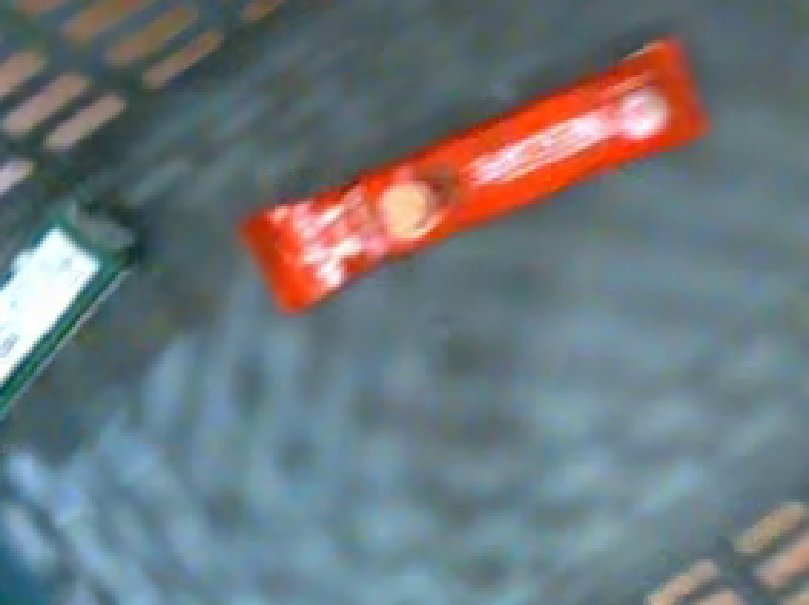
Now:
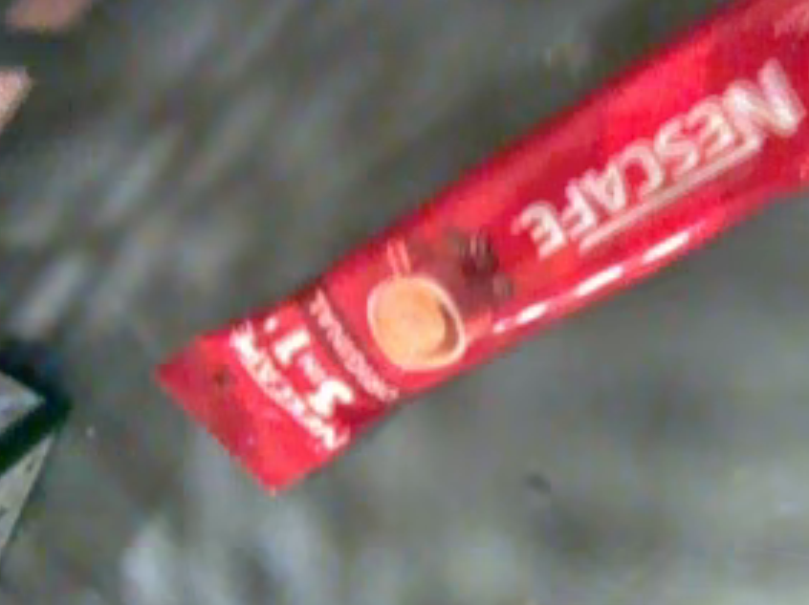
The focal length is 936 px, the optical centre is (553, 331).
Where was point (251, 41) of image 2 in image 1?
[332, 55]
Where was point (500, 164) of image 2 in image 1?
[465, 136]
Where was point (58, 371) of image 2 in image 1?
[147, 228]
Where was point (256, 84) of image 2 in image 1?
[330, 78]
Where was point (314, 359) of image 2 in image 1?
[343, 225]
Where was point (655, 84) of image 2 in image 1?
[548, 109]
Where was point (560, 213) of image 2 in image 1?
[494, 162]
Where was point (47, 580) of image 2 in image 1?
[84, 380]
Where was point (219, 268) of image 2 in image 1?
[278, 179]
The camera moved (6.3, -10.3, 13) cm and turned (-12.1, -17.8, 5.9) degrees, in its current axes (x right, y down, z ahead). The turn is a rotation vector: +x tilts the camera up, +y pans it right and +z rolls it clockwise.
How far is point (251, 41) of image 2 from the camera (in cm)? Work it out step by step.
Match in image 1: (332, 55)
Lens distortion: small
With the camera's turn undone = (332, 55) rotated by (12.1, 17.8, -5.9) degrees = (582, -155)
Shift in x = 582 - 251 = 331 px
Pixels from centre = 582 - 553 = 29 px
Depth = (focal length * move right - pixels from centre * move ahead) / shift = (936 * 6.3 - 29 * 13) / 331 = (5896.8 - 377) / 331 = 5519.8 / 331 = 16.7 cm
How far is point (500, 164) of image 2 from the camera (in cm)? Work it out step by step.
Match in image 1: (465, 136)
Lens distortion: small
With the camera's turn undone = (465, 136) rotated by (12.1, 17.8, -5.9) degrees = (731, -94)
Shift in y = -94 - 164 = -258 px
Pixels from centre = -94 - 331 = -425 px
Depth = (focal length * move down - pixels from centre * move ahead) / shift = (936 * (-10.3) - (-425) * 13) / (-258) = (-9640.8 - (-5525)) / (-258) = -4115.8 / (-258) = 16.0 cm
